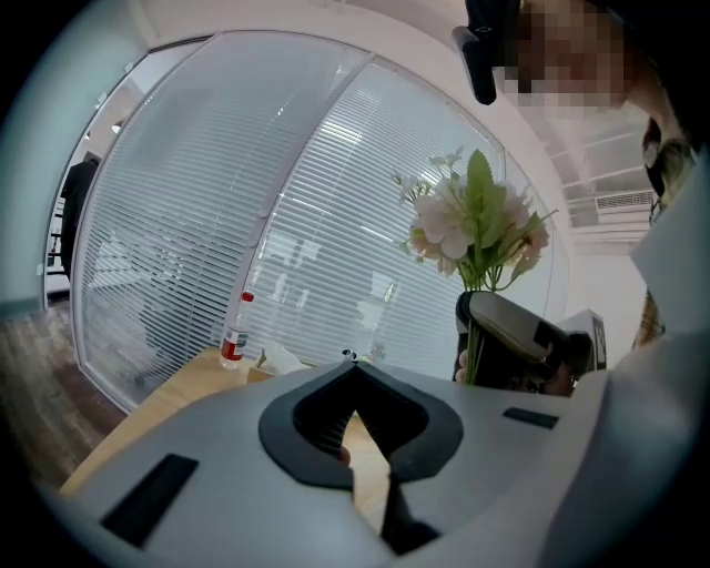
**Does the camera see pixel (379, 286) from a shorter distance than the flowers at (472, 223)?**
No.

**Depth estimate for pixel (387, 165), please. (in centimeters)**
56.7 cm.

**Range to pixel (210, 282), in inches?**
17.1 in.

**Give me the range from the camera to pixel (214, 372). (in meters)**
0.343 m.

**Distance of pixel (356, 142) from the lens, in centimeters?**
53.0 cm.

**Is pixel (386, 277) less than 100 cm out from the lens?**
Yes.

